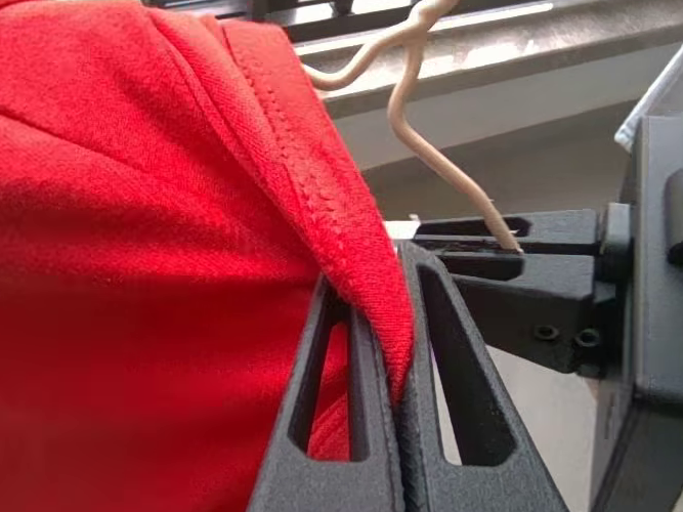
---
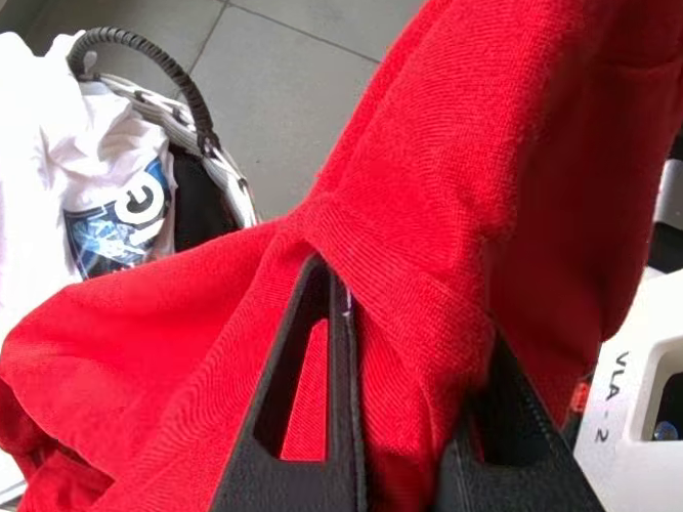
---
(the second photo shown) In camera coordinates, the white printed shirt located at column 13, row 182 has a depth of 22 in.
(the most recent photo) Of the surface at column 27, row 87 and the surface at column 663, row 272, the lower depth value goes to the surface at column 663, row 272.
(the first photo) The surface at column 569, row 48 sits 43 in from the camera.
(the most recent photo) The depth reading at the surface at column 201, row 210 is 23 in.
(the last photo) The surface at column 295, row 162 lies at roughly 38 in from the camera.
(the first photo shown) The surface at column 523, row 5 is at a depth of 44 in.
